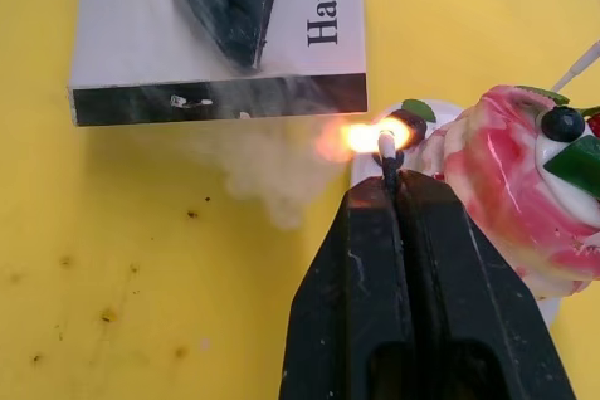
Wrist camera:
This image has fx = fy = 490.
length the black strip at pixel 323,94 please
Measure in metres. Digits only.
0.081
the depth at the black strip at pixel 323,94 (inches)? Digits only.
5.2
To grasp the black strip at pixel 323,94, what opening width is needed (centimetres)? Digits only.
1.0
